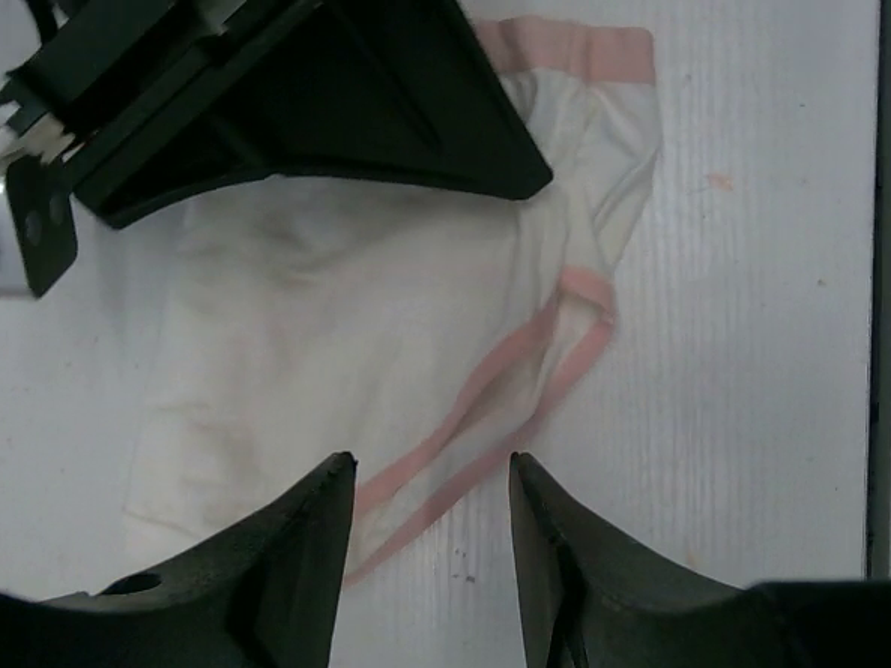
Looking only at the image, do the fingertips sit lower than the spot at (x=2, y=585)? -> No
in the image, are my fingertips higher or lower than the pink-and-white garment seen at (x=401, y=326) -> Lower
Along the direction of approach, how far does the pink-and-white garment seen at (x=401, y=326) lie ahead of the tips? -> Approx. 70 mm
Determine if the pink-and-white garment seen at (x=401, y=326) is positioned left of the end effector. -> Yes
